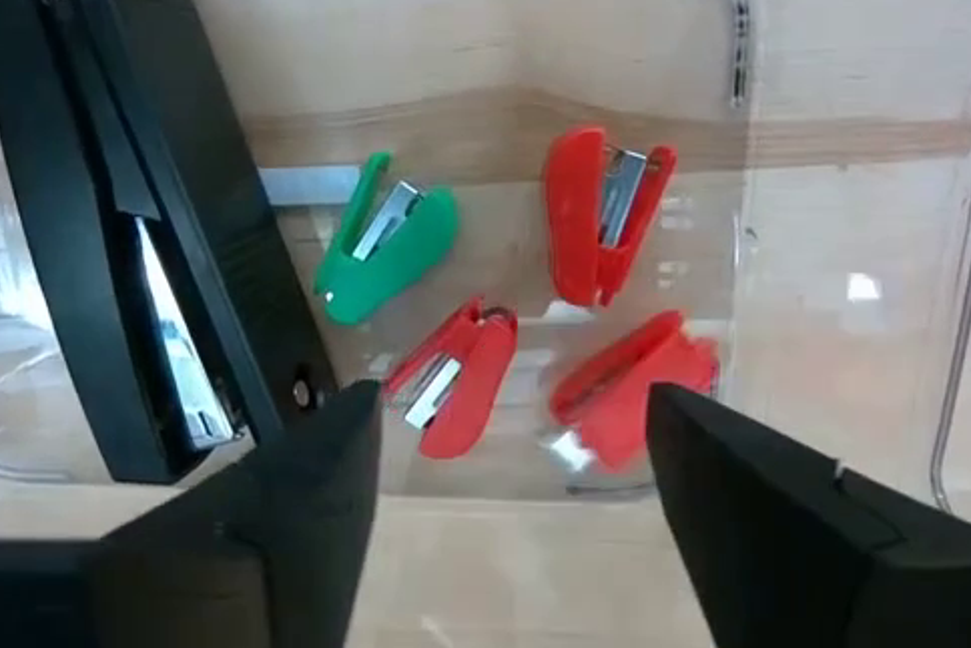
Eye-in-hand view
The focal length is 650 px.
Which direction, right or left as seen by the camera, moves the green staple remover at (x=384, y=245) horizontally farther from the black stapler at (x=115, y=245)?
Right

To push the black stapler at (x=115, y=245) toward the green staple remover at (x=384, y=245), which side of the black stapler at (x=115, y=245) does my hand go on, left or right, from the camera's view?
Left

